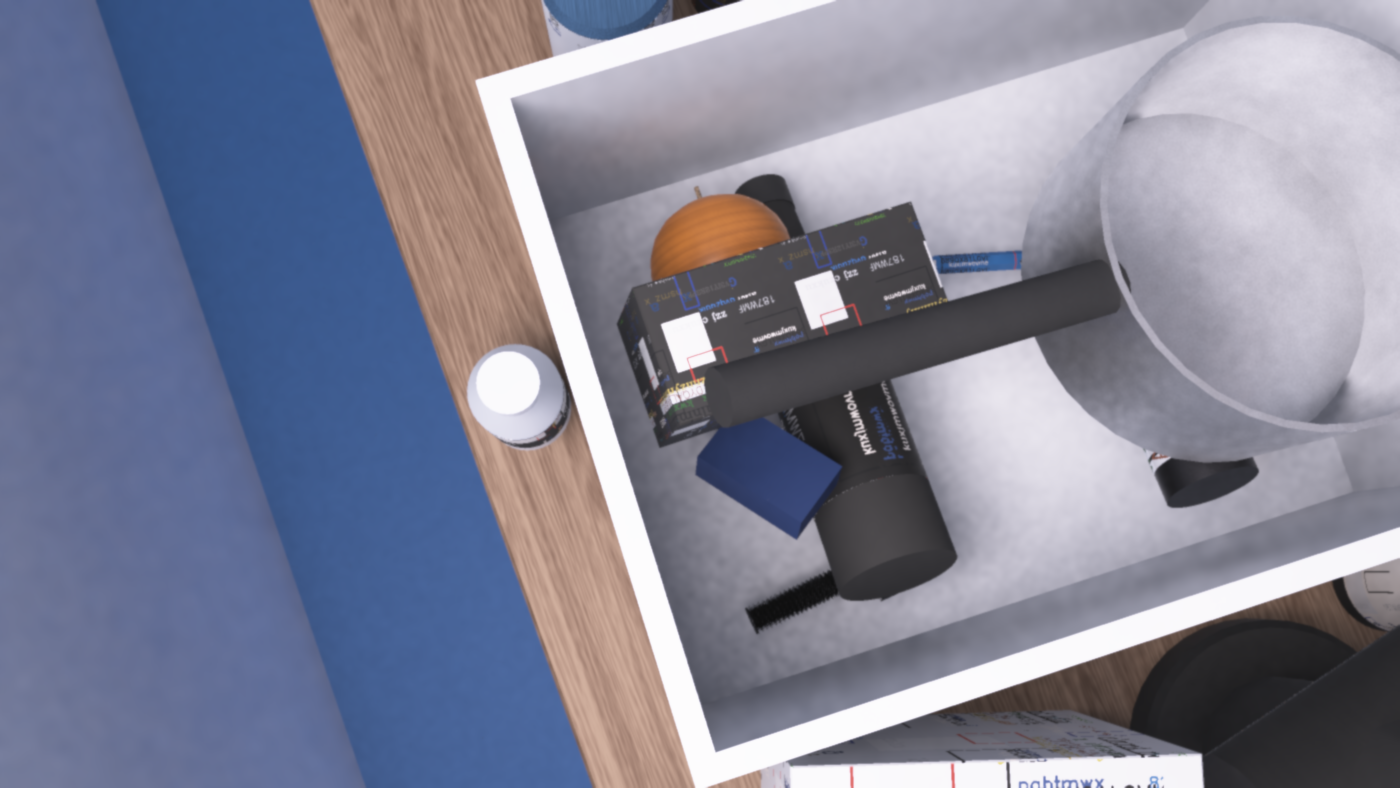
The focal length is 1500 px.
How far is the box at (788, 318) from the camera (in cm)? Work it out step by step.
True span ≈ 14.4 cm
Edges: (633, 372), (935, 268)
Apparent span = √((935 - 633)² + (372 - 268)²) = 319 px
Distance from the camera = focal length · true span / apparent span = 1500 · 14.4 / 319 = 67.7 cm
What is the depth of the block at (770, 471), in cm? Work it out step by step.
True span ≈ 6.0 cm
Edges: (714, 435), (821, 504)
Apparent span = √((821 - 714)² + (504 - 435)²) = 127 px
Distance from the camera = focal length · true span / apparent span = 1500 · 6.0 / 127 = 70.9 cm
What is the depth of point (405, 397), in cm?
169.0
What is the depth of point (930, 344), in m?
0.539
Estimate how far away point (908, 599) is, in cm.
81.2
